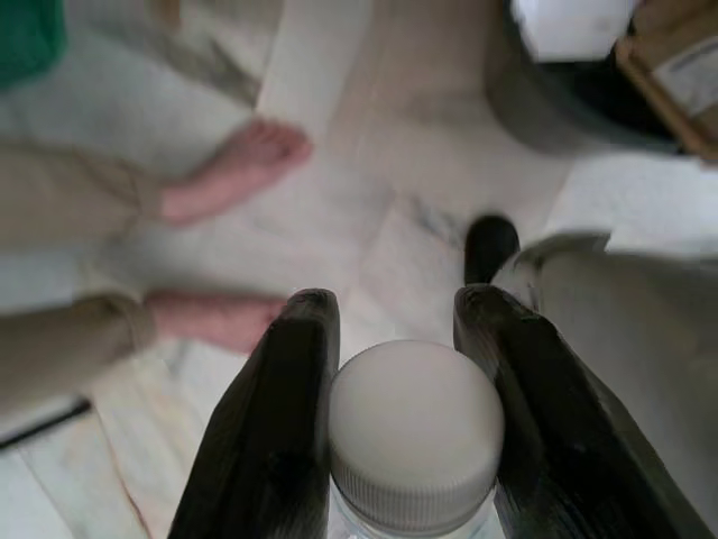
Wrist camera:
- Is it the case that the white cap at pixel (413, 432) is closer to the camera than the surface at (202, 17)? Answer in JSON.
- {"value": true}
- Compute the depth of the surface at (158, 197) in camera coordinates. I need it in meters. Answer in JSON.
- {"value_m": 0.565}
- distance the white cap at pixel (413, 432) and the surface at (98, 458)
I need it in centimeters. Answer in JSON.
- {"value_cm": 88.1}
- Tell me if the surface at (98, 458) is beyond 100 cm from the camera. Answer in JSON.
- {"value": false}
